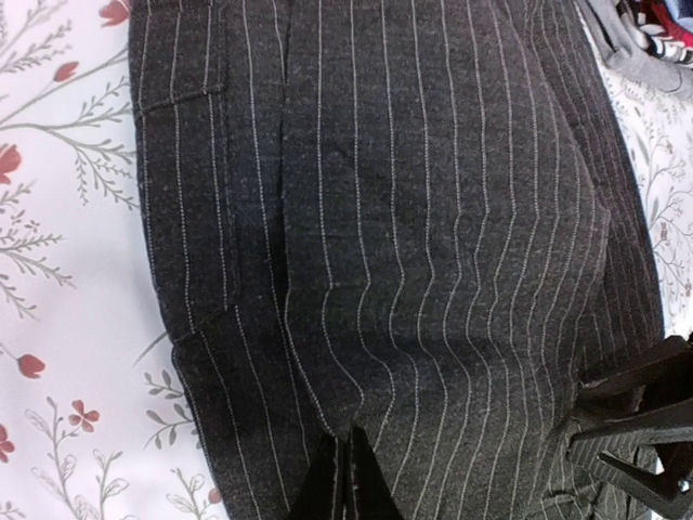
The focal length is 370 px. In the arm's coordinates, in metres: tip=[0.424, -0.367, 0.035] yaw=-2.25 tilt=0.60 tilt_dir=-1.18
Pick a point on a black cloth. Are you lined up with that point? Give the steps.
Black cloth: at (395, 230)
Where the gripper would land, going straight down: (325, 418)
Error right in the picture ≈ 0.020 m
Error up in the picture ≈ 0.061 m
Picture right, in the arm's axes = (cos(yaw), sin(yaw)) = (cos(-2.25), sin(-2.25)) = (-0.628, -0.778)
Picture up, in the arm's axes = (-sin(yaw), cos(yaw)) = (0.778, -0.628)
Move = error right · picture right + error up · picture up = 0.020 · (-0.628, -0.778) + 0.061 · (0.778, -0.628) = (0.035, -0.054) m
New position = tip + move = (0.424, -0.367) + (0.035, -0.054) = (0.459, -0.421) m
Length of the move = √(0.035² + (-0.054)²) = 0.064 m
Lined up (within 0.02 m)? 0.064 ≥ 0.02, so no
